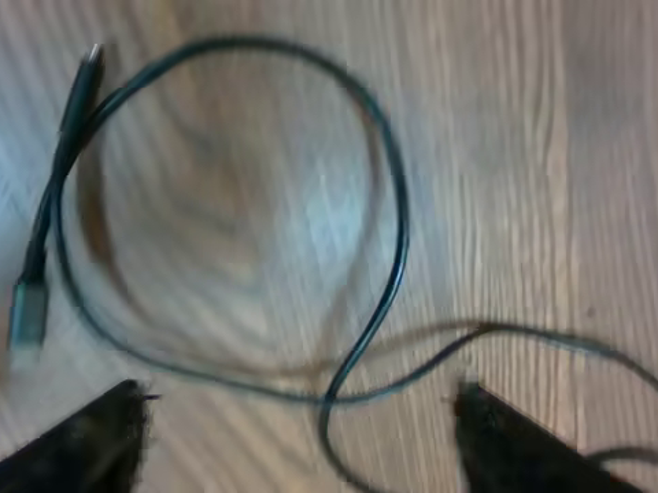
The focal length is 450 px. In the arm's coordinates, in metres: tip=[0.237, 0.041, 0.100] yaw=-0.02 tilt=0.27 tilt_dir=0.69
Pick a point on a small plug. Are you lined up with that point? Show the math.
Small plug: pixel (26, 330)
Going straight down, the gripper lands at: (251, 253)
Gap right in the picture ~ -0.087 m
Gap up in the picture ~ -0.018 m
Picture right, in the arm's axes = (cos(yaw), sin(yaw)) = (cos(-0.02), sin(-0.02)) = (1.000, -0.020)
Picture up, in the arm's axes = (-sin(yaw), cos(yaw)) = (0.020, 1.000)
Move = gap right * picture right + gap up * picture up = -0.087 * (1.000, -0.020) + (-0.018) * (0.020, 1.000) = (-0.087, -0.016) m
Goal = tip + move = (0.237, 0.041) + (-0.087, -0.016) = (0.150, 0.025) m
Distance to move = sqrt((-0.087)**2 + (-0.016)**2) = 0.088 m
Lined up (within 0.02 m)? 0.088 >= 0.02, so no
